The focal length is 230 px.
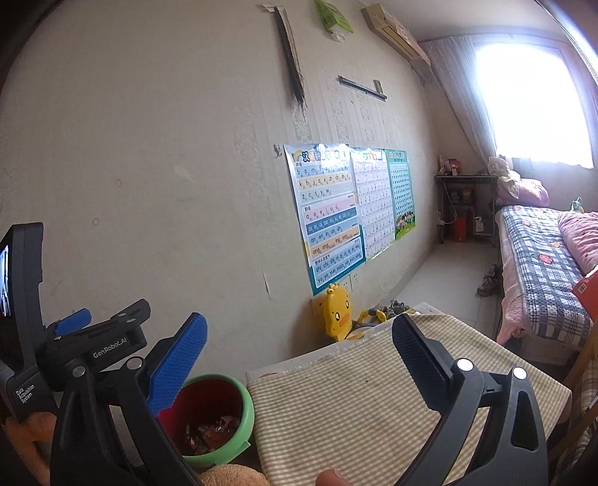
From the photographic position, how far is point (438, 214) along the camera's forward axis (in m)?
2.108

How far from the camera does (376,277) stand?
4.093 feet

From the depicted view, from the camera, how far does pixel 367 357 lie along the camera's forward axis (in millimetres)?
466

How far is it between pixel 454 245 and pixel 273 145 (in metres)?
2.188

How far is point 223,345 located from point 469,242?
2533mm

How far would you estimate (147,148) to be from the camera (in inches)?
17.73

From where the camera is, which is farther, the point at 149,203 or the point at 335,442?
the point at 149,203

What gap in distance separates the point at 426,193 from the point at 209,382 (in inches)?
82.72

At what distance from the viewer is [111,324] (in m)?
0.115

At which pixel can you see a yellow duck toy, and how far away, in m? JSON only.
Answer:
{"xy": [338, 312], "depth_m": 0.898}

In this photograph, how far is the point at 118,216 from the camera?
42.8 centimetres

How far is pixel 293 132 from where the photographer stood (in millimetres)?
764

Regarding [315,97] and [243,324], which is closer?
[243,324]

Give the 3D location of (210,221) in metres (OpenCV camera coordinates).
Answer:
(-0.247, -0.085, 0.603)

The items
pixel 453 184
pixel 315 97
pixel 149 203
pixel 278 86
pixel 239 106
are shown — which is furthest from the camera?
pixel 453 184

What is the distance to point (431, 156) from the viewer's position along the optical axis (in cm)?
192.9

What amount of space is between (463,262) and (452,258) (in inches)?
5.07

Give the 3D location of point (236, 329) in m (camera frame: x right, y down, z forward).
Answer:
(-0.203, 0.248, 0.687)
